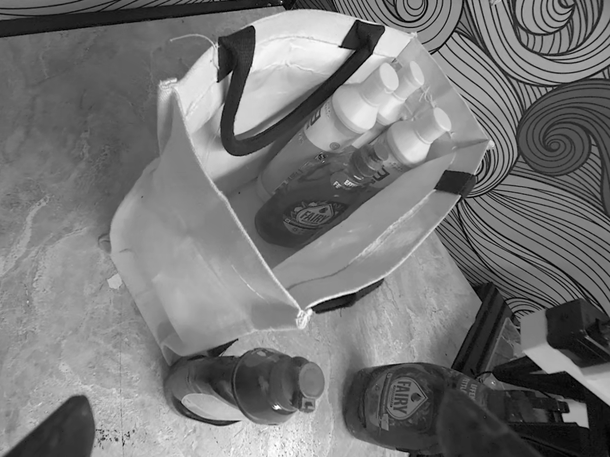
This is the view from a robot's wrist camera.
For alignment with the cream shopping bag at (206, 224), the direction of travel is left.
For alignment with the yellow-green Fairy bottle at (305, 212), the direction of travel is right.
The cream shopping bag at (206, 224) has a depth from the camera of 209 mm.
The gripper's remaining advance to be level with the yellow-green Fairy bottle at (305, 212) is 323 mm.
